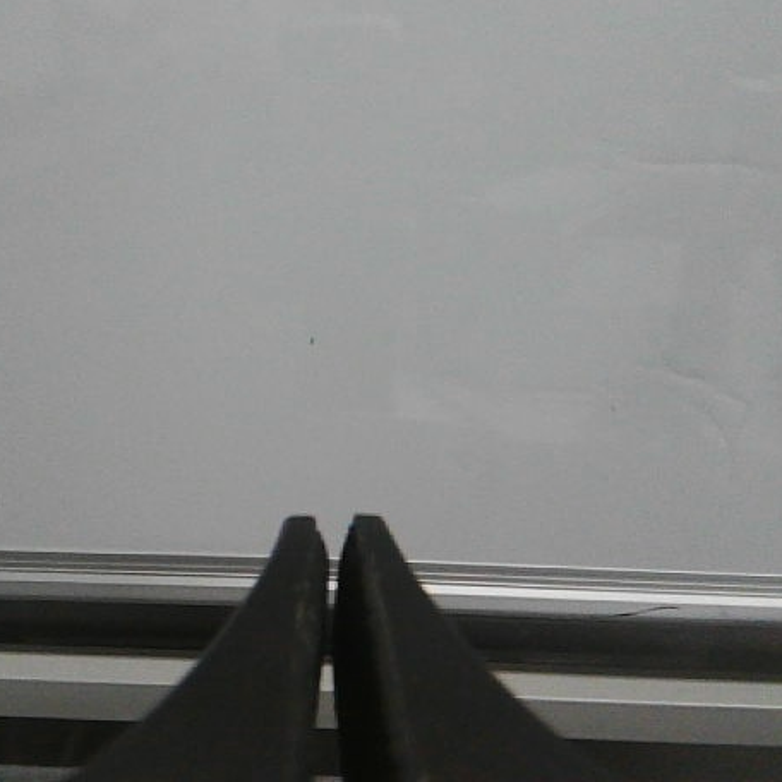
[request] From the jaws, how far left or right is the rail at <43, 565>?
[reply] Around 10.5 centimetres left.
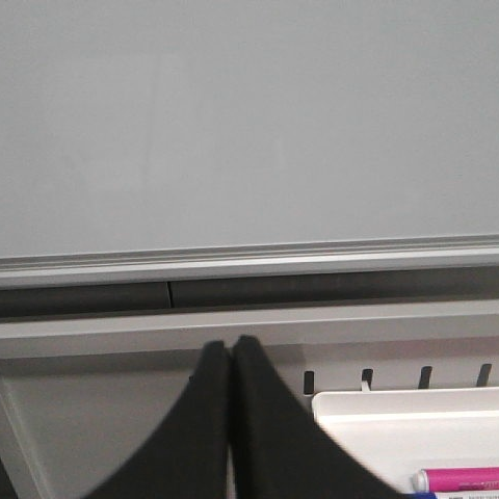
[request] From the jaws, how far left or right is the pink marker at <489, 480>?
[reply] Around 16.4 centimetres right.
